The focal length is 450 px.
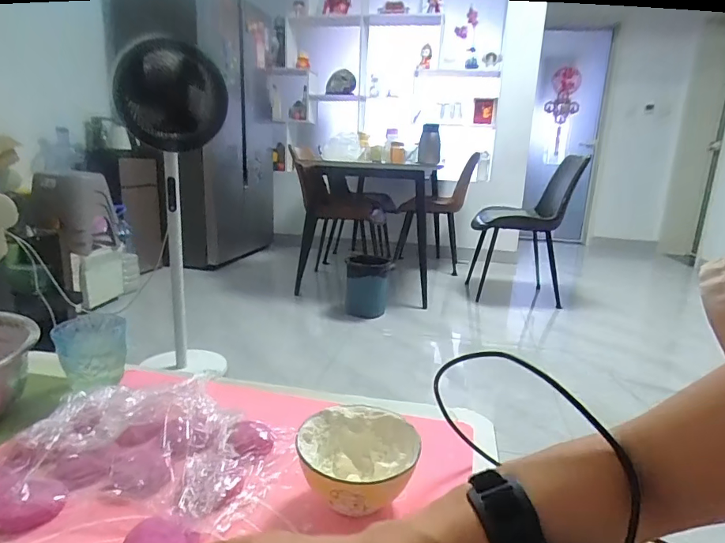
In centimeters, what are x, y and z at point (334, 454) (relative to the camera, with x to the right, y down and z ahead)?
(-2.7, 17.8, 44.2)

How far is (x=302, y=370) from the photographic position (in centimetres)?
163.0

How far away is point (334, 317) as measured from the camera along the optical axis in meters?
2.172

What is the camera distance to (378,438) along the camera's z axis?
0.452 meters

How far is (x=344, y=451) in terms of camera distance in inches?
17.68

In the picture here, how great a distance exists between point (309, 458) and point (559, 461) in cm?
21.5

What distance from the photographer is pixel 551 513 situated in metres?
0.296

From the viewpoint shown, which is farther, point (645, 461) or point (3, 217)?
point (3, 217)

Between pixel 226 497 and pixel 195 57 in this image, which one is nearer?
pixel 226 497

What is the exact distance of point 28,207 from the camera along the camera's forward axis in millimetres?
2059

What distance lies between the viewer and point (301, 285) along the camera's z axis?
104.46 inches

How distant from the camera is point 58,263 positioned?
164.9 cm

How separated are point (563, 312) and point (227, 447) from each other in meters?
2.267

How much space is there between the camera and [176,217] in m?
1.419

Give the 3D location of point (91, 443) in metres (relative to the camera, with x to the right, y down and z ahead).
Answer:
(-0.276, 0.176, 0.463)

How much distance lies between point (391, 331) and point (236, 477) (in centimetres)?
158.9

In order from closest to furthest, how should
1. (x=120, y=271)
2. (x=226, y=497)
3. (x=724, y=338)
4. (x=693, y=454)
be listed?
1. (x=724, y=338)
2. (x=693, y=454)
3. (x=226, y=497)
4. (x=120, y=271)

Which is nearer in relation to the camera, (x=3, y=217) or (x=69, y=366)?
(x=69, y=366)

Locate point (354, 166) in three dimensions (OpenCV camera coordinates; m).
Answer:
(-0.039, -0.495, 2.133)

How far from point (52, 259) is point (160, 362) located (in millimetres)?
589

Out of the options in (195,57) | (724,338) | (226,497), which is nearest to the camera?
(724,338)

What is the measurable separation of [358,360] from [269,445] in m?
1.180

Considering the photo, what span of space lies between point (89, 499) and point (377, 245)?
2447 mm
